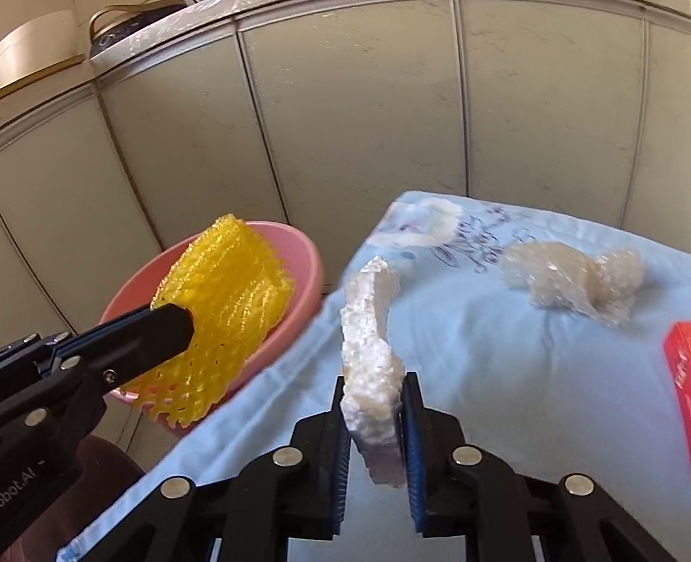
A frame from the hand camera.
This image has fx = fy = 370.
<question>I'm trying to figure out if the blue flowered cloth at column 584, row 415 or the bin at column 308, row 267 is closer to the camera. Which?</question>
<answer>The blue flowered cloth.</answer>
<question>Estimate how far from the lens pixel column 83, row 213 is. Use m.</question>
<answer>Approx. 0.638 meters.</answer>
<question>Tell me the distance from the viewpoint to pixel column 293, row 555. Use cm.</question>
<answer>Approx. 14.2 centimeters.</answer>
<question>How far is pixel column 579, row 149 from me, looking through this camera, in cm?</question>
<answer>Approx. 61.1 centimeters.</answer>
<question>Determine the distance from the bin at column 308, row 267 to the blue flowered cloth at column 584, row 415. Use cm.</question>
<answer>Approx. 22.9 centimeters.</answer>
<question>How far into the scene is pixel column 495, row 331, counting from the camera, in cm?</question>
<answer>Approx. 22.4 centimeters.</answer>
